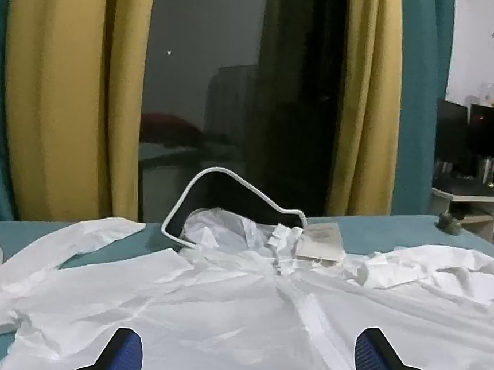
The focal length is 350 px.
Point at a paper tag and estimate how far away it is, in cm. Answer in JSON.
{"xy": [319, 244], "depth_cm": 50.8}
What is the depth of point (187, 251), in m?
0.466
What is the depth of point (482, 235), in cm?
139.4
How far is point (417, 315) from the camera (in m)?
0.368
